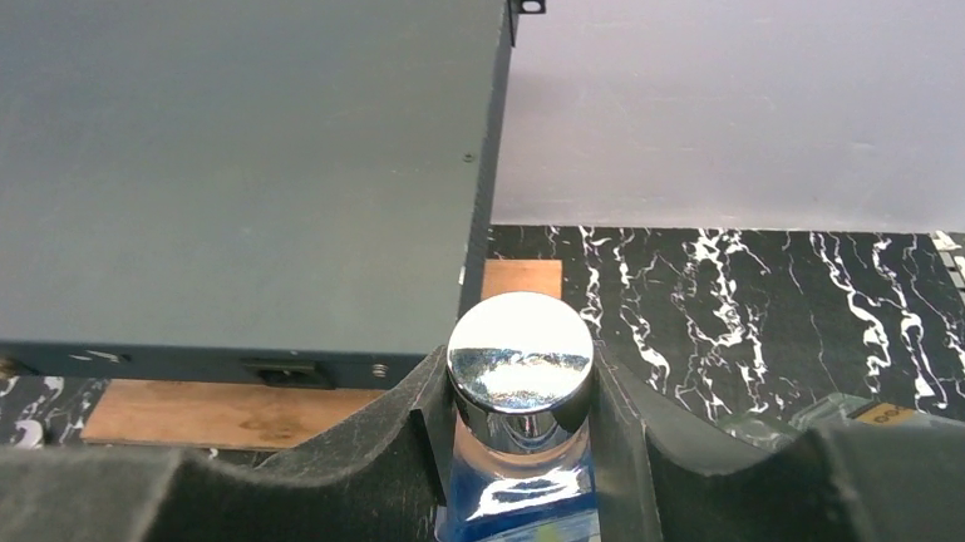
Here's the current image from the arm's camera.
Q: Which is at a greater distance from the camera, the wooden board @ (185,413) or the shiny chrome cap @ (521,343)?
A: The wooden board.
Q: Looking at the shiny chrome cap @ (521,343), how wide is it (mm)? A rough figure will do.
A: 31 mm.
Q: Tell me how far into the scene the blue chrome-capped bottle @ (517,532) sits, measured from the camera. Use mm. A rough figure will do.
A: 141 mm.
